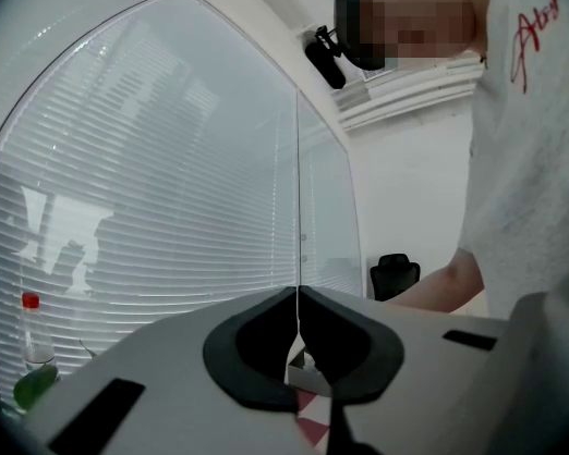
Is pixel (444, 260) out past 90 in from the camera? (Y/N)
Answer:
N.
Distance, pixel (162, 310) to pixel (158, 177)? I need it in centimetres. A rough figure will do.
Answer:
34 cm.
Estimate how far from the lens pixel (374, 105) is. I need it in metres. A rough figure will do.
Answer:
1.44 m.
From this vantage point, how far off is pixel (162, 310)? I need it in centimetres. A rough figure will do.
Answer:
35 cm.
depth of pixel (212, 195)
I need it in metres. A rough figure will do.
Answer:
0.50 m.
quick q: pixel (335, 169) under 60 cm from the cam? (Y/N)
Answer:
N.
